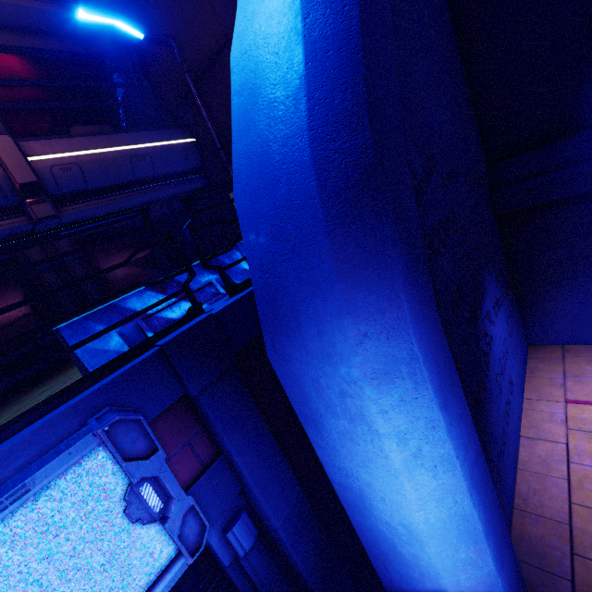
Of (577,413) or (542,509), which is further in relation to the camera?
(577,413)

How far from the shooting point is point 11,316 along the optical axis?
265 inches

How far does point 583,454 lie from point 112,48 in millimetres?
14547

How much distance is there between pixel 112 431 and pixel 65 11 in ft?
35.1

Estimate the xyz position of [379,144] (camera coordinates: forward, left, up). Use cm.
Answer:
(203, -58, 104)

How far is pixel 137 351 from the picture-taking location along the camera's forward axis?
2.74 metres

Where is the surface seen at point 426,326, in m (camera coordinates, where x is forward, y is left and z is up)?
(2.22, -0.98, -0.23)

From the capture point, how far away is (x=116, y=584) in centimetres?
217

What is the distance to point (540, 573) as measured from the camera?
3.73 metres

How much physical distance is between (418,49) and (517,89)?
330 centimetres

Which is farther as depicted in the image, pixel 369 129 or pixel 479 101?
pixel 479 101

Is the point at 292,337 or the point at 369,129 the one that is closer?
the point at 369,129

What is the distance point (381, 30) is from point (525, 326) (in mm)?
7536

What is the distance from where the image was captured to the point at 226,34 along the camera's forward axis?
712 centimetres

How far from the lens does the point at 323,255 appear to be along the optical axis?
2.06 meters

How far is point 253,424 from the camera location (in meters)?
3.30

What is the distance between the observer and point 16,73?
288 inches

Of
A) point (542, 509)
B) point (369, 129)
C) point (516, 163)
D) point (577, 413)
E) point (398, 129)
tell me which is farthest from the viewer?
point (516, 163)

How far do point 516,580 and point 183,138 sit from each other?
11.2 meters

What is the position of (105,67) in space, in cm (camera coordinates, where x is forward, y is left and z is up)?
(882, 566, 679)

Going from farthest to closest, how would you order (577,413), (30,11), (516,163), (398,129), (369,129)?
(30,11) → (516,163) → (577,413) → (398,129) → (369,129)

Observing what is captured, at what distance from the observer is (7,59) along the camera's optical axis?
7.24 metres

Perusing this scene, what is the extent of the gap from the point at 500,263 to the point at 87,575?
297 inches
